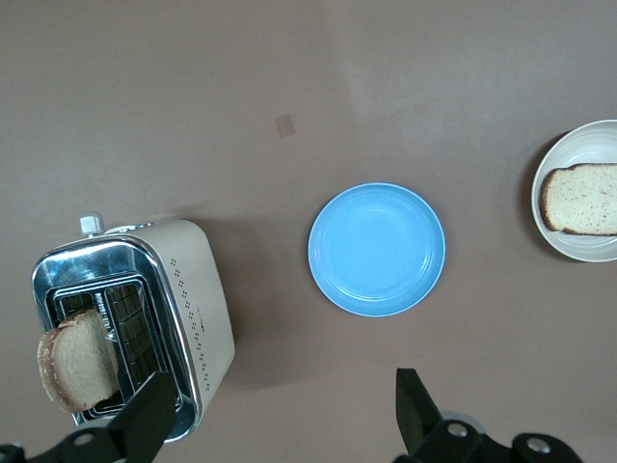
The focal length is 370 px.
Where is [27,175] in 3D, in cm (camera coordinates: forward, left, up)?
(56.7, 43.5, 9.3)

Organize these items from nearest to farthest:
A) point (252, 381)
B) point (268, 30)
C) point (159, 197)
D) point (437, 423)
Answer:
point (437, 423)
point (268, 30)
point (159, 197)
point (252, 381)

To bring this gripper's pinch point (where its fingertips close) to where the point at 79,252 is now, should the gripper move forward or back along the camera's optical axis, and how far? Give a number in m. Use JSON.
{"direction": "forward", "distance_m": 0.230}

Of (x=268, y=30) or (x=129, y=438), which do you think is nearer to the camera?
(x=129, y=438)

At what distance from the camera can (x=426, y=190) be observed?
0.550 meters

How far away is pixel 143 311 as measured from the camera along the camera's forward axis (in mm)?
437

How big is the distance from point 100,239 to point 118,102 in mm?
257

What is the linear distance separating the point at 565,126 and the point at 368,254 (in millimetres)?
334

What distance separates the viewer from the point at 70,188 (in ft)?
1.864

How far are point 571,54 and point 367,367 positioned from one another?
542mm

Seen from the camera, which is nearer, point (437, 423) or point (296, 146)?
point (437, 423)

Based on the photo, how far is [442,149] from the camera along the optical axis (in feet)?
1.773

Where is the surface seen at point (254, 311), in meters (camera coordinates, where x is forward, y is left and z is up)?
(0.586, 0.090, -0.118)

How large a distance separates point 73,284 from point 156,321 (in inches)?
3.80

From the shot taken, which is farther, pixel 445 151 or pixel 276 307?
pixel 276 307

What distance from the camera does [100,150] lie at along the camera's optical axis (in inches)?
21.97

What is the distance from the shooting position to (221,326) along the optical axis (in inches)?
20.78

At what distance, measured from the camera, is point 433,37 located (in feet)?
1.703

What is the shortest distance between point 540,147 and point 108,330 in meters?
0.613

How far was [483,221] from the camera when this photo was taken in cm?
55.3

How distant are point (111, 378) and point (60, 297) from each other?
106 mm

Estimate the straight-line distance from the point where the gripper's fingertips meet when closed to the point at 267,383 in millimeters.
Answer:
478

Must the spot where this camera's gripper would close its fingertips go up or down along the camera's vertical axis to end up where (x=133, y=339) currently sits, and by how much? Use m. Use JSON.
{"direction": "down", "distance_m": 0.056}

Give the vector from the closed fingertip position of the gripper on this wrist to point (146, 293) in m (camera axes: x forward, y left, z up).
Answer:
(0.235, 0.167, 0.000)

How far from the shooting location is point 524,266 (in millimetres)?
561

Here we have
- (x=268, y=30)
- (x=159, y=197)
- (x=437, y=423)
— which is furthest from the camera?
(x=159, y=197)

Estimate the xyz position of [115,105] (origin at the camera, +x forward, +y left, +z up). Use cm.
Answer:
(54.8, 29.0, 19.2)
